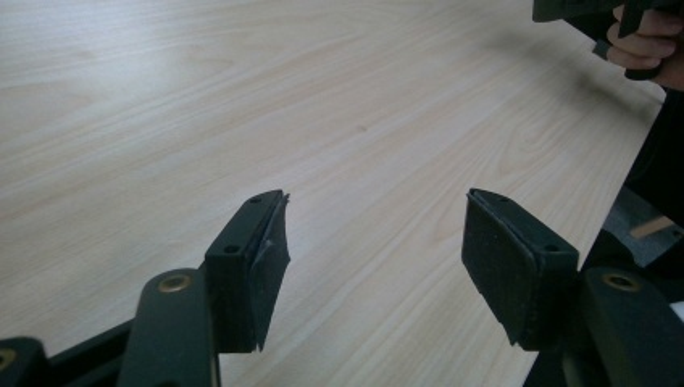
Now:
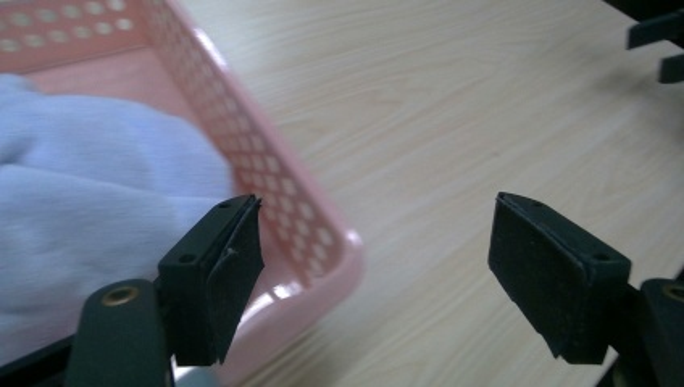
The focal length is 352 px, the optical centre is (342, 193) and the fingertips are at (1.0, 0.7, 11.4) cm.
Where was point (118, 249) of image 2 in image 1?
out of view
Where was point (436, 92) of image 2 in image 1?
[288, 51]
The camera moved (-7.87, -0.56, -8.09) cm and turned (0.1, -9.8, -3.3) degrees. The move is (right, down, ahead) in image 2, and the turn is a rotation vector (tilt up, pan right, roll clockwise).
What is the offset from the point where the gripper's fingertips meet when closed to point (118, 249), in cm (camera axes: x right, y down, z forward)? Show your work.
In image 1: out of view, so can't triangulate
Depth ≈ 15.6 cm
Right of the camera = (x - centre x) × depth / focal length = (118 - 342) × 15.6 / 352 = -9.9 cm
Down from the camera = (y - centre y) × depth / focal length = (249 - 193) × 15.6 / 352 = 2.5 cm
From the fingertips = (right, down, depth) - fingertips = (-9.9, 2.5, 15.6) - (1.0, 0.7, 11.4) = (-10.9, 1.8, 4.2) cm
Between the fingers? no
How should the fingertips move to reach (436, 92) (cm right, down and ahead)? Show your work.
In image 1: (288, 51)
Lens distortion: small
Without the rotation = (288, 51) rotated by (-0.1, 9.8, 3.3) degrees = (357, 52)
Disparity in x = 357 - 436 = -79 px
Pixels from centre = 357 - 342 = 15 px
Depth = (focal length × move right - pixels from centre × move ahead) / disparity = (352 × (-7.87) - 15 × (-8.09)) / (-79) = (-2770.24 - (-121.35)) / (-79) = -2648.89 / (-79) = 33.5 cm
Right of the camera = (x - centre x) × depth / focal length = (436 - 342) × 33.5 / 352 = 8.9 cm
Down from the camera = (y - centre y) × depth / focal length = (92 - 193) × 33.5 / 352 = -9.6 cm
From the fingertips = (right, down, depth) - fingertips = (8.9, -9.6, 33.5) - (1.0, 0.7, 11.4) = (7.9, -10.3, 22.1) cm
Between the fingers? no
